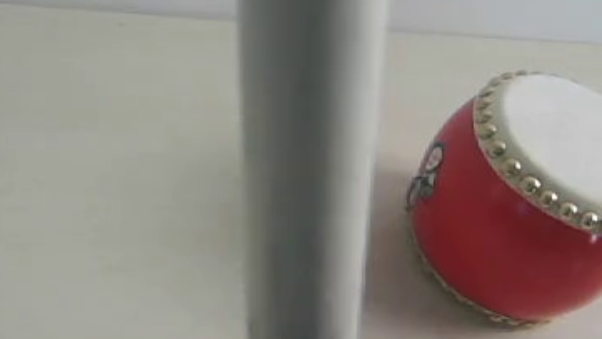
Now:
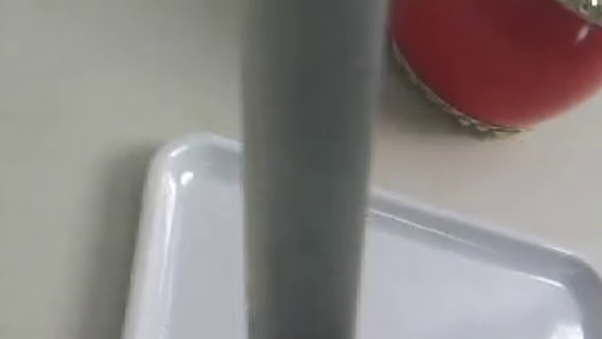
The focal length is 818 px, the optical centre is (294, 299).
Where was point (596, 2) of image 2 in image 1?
[596, 218]
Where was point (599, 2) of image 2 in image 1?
[600, 217]
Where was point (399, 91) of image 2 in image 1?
[430, 295]
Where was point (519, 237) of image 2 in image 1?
out of view
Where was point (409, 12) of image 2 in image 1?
[431, 229]
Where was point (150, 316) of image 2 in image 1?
out of view
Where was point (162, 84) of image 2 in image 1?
[215, 321]
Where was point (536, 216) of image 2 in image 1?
out of view
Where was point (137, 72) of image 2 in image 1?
[193, 314]
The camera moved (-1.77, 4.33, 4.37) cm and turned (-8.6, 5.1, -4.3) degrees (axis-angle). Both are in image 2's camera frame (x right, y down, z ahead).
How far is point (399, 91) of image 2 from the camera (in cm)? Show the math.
Same point in image 1: (430, 295)
Lens distortion: small
Without the rotation = (430, 295) rotated by (8.6, -5.1, 4.3) degrees = (362, 179)
Disparity in y = 179 - 91 = 88 px
Pixels from centre = 179 - 299 = -120 px
Depth = (focal length * move down - pixels from centre * move ahead) / disparity = (818 * 4.33 - (-120) * 4.37) / 88 = (3541.94 - (-524.4)) / 88 = 4066.34 / 88 = 46.2 cm
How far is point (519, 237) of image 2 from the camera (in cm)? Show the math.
Same point in image 1: out of view, so can't triangulate
Estimated depth ~ 42.8 cm
